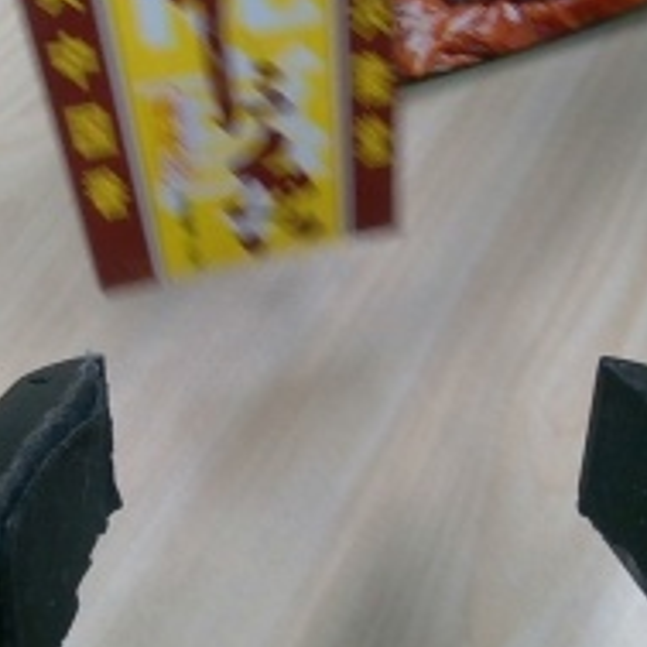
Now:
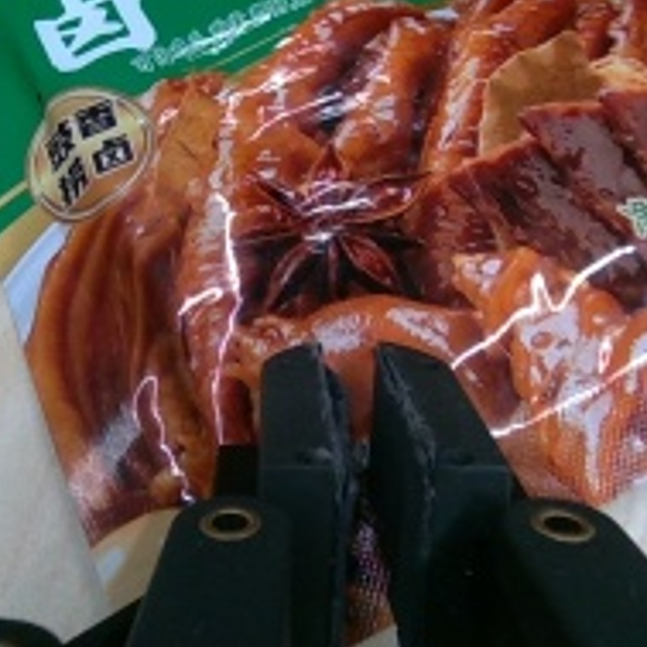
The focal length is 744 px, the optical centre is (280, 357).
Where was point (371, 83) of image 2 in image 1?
out of view
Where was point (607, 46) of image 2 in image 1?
out of view
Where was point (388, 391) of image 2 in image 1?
on the gripper
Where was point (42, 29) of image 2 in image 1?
out of view
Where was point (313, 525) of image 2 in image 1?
on the gripper
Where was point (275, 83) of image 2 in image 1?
out of view
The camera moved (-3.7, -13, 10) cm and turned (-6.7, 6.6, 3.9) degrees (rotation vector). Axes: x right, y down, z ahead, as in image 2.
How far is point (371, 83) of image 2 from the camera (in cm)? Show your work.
Match in image 1: out of view, so can't triangulate
Depth by eye ≈ 13.2 cm
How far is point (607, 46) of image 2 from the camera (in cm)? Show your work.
Match in image 1: out of view, so can't triangulate
Depth by eye ≈ 13.7 cm
